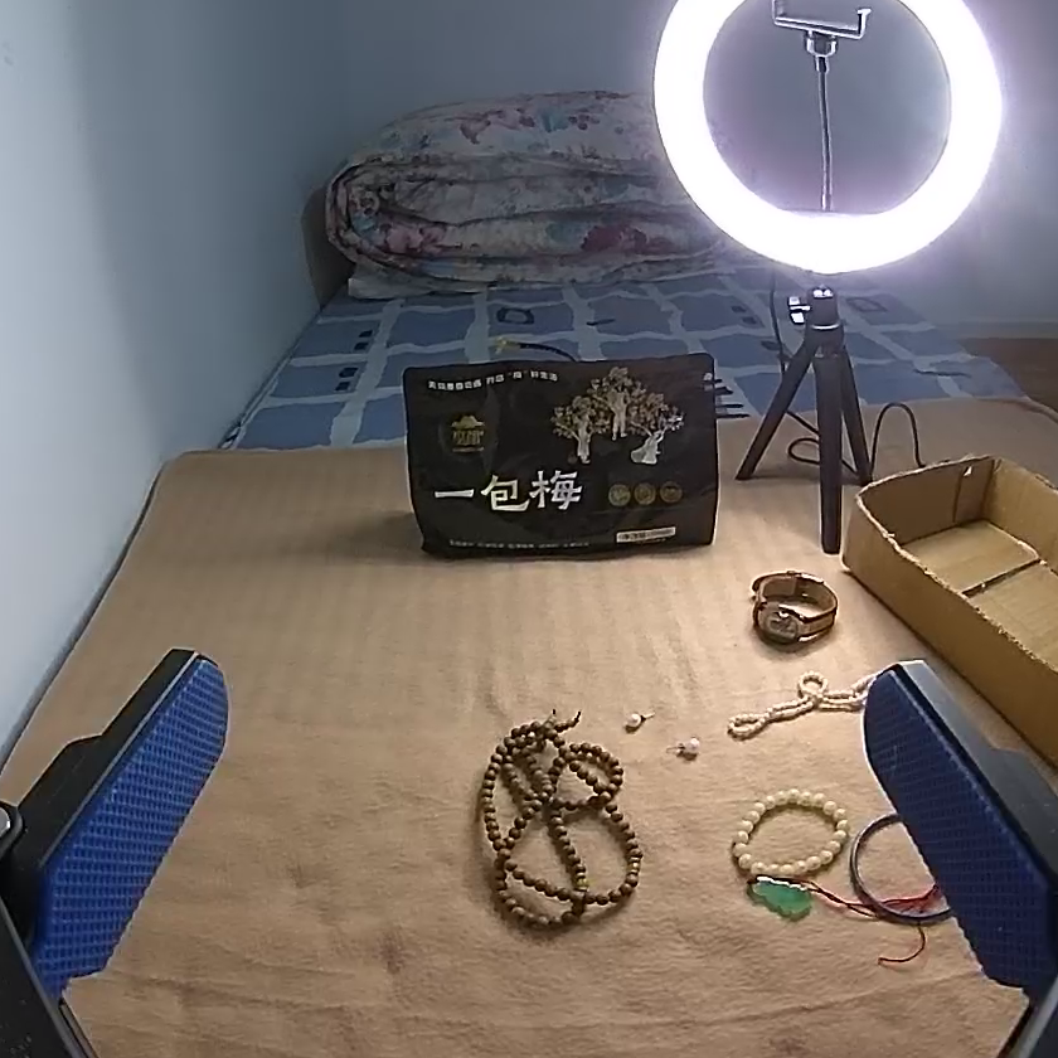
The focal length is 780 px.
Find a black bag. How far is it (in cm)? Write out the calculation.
Location: (532, 451)
Endpoints: (408, 462), (715, 449)
Size in pixels = sqrt((715 - 408)^2 + (462 - 449)^2) = 307 px
Physical size ≈ 23.3 cm
Depth = focal length * physical size / size in pixels = 780 * 23.3 / 307 = 59.2 cm
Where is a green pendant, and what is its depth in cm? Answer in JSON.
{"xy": [776, 894], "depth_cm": 32.1}
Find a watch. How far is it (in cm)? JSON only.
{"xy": [790, 605], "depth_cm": 52.5}
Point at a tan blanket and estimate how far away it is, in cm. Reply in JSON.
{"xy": [321, 1014], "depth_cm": 27.3}
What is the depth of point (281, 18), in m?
1.072
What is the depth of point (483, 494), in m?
0.590
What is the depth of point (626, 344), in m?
1.054
